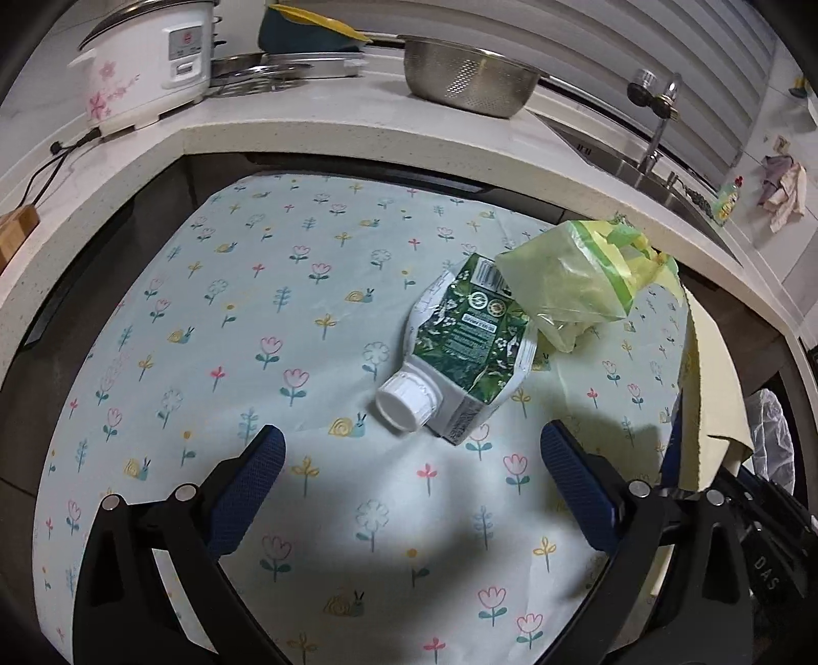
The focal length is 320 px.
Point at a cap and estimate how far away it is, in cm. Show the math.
Pixel: (407, 400)
Endpoints: (387, 381), (427, 420)
Size in pixels = √((427 − 387)² + (420 − 381)²) = 56 px
Real size ≈ 2.6 cm
Distance = focal length × real size ÷ size in pixels = 320 × 2.6 ÷ 56 = 14.9 cm
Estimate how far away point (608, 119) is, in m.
0.65
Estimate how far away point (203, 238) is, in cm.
24.3
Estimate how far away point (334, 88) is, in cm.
40.8
